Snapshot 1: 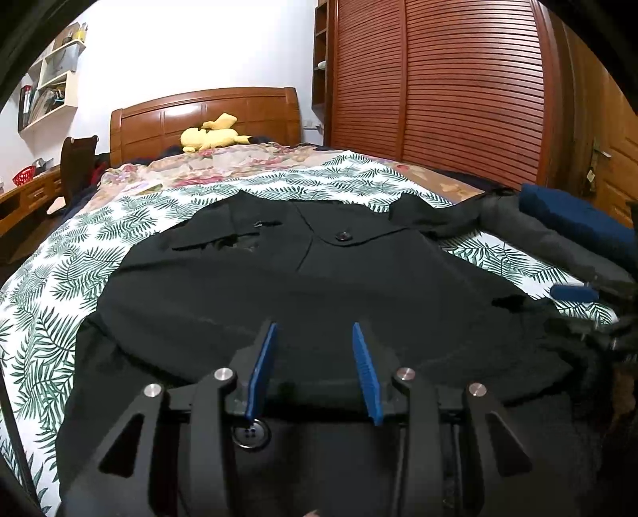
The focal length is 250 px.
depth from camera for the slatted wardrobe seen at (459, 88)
63.1 cm.

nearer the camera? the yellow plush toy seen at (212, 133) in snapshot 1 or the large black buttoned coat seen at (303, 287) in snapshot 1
The large black buttoned coat.

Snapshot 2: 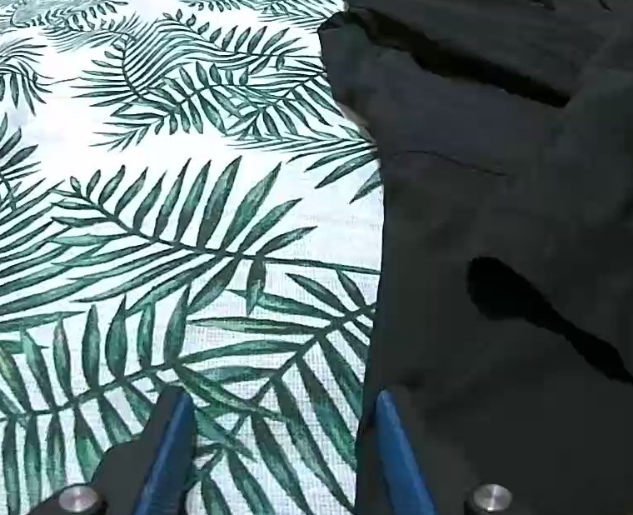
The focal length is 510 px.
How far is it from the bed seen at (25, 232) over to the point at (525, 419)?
19.0 cm.

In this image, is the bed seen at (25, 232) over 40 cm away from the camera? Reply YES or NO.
NO.

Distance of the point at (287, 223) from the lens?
17.9 cm.

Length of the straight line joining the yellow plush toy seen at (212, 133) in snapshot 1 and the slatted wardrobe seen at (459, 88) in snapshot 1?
141.2 cm.

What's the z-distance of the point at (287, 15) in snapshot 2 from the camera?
38.0 cm.

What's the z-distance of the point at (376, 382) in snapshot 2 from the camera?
12.6 cm.

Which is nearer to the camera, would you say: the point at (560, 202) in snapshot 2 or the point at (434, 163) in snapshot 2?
The point at (560, 202) in snapshot 2.

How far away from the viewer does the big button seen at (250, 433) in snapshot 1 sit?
11.6 cm.

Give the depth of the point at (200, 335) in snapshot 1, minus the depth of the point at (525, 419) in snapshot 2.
5.3 cm.

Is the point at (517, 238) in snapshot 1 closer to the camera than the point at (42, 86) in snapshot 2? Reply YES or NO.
NO.

